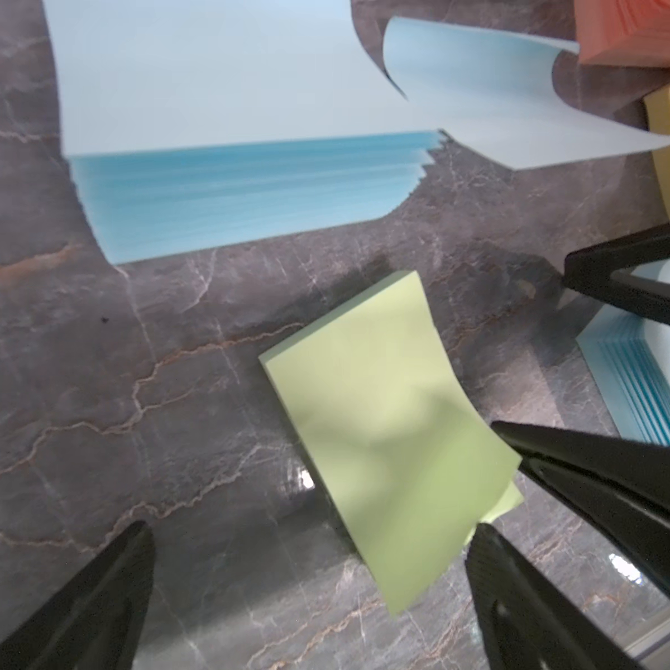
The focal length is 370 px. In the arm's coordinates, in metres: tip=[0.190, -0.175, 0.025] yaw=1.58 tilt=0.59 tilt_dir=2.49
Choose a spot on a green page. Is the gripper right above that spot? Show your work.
Green page: pixel (414, 466)
Spot straight below the gripper: (284, 513)
Gap right in the picture ≈ 0.031 m
Gap up in the picture ≈ 0.015 m
Picture right, in the arm's axes = (cos(yaw), sin(yaw)) = (cos(1.58), sin(1.58)) = (-0.009, 1.000)
Picture up, in the arm's axes = (-sin(yaw), cos(yaw)) = (-1.000, -0.009)
Move = gap right * picture right + gap up * picture up = 0.031 * (-0.009, 1.000) + 0.015 * (-1.000, -0.009) = (-0.015, 0.031) m
New position = tip + move = (0.190, -0.175) + (-0.015, 0.031) = (0.175, -0.144) m
Length of the move = sqrt((-0.015)^2 + 0.031^2) = 0.034 m
Lined up (within 0.02 m)? 0.034 >= 0.02, so no
